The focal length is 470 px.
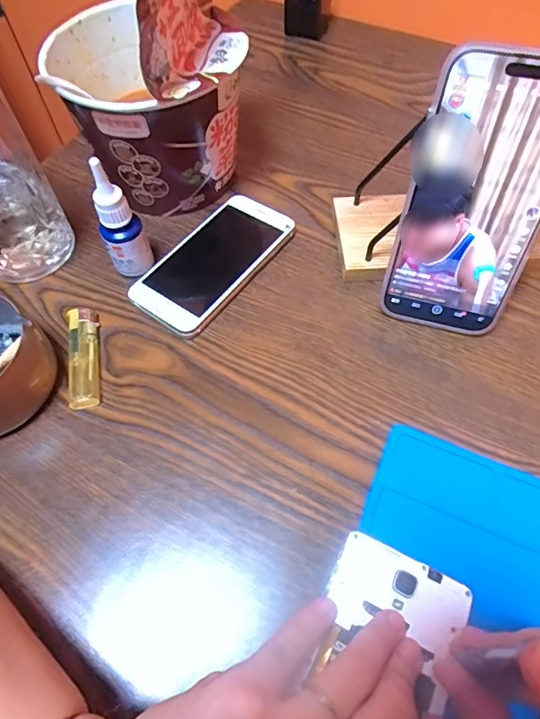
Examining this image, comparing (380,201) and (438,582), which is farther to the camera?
(380,201)

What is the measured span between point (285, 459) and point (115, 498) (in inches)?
4.11

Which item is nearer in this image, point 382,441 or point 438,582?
point 438,582

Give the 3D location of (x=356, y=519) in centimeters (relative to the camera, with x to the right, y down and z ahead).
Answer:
(5.0, 9.2, 26.9)

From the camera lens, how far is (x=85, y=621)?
0.25 metres

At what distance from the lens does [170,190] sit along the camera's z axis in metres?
0.38

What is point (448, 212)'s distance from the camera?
286 mm

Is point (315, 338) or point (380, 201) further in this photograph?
point (380, 201)

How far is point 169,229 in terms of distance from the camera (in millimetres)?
398

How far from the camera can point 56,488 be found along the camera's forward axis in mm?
284

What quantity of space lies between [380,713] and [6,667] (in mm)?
154

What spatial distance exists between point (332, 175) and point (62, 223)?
23.6 cm

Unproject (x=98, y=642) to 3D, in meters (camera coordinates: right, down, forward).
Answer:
(-0.090, 0.148, 0.243)

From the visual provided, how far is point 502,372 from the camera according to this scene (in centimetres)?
31.8

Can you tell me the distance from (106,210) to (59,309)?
0.09m

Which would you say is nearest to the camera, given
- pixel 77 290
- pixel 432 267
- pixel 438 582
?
pixel 438 582

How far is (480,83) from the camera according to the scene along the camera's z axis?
0.801ft

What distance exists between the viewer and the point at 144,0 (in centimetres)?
26.4

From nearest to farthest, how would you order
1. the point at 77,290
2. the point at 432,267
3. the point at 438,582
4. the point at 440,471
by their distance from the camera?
the point at 438,582 < the point at 440,471 < the point at 432,267 < the point at 77,290

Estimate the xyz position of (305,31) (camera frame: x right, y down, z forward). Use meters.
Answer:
(0.041, -0.383, 0.543)

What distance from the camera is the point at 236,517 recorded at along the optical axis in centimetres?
27.4

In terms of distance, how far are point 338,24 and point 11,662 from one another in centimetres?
66.0

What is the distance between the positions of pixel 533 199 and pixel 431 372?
12.0 cm
